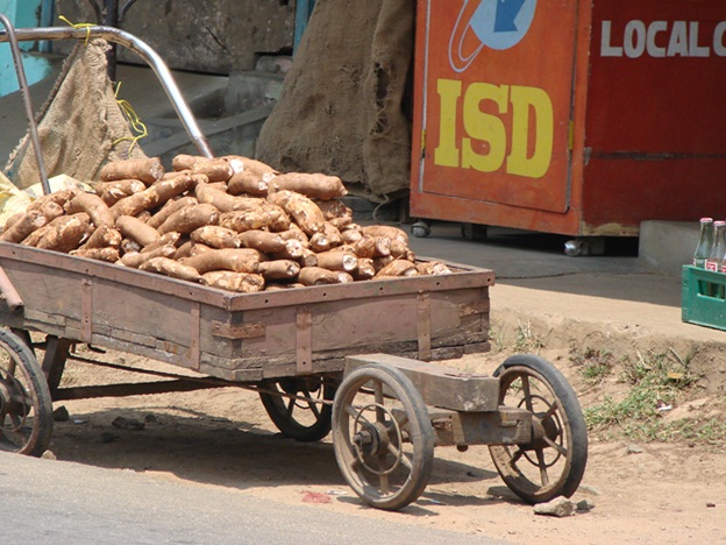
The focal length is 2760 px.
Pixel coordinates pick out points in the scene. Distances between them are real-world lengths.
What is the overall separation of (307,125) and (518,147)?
3575 millimetres

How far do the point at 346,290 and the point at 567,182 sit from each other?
7.14 meters

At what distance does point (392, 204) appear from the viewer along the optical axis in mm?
20739

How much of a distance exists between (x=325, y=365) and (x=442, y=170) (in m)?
8.55

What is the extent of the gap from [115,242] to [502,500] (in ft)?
6.27

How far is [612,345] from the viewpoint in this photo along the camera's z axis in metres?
13.8

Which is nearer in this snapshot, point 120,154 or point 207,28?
point 120,154

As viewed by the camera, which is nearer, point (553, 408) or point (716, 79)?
point (553, 408)

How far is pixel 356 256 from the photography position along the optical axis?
10985 millimetres

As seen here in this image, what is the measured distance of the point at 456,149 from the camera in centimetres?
1860

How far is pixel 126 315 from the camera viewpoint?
10778mm

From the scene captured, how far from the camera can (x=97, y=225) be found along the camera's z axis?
11.5 metres

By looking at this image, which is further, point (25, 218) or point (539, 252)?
point (539, 252)

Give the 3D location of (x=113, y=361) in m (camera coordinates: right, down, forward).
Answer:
(-1.50, 0.53, 16.53)

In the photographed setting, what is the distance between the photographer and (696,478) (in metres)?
11.7

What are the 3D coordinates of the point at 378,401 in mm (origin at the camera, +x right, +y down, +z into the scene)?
(58, 471, 10095)

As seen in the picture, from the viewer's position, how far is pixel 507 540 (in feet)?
30.6

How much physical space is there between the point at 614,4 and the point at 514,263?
5.65 feet

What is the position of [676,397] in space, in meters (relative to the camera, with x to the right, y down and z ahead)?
(1.49, 0.59, 13.10)

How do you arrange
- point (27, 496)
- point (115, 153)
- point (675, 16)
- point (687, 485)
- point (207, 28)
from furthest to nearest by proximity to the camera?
1. point (207, 28)
2. point (675, 16)
3. point (115, 153)
4. point (687, 485)
5. point (27, 496)

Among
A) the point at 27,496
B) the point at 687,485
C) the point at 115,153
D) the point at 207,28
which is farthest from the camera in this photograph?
the point at 207,28

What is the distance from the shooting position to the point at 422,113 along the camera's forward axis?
62.6 ft

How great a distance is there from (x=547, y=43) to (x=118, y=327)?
7088 mm
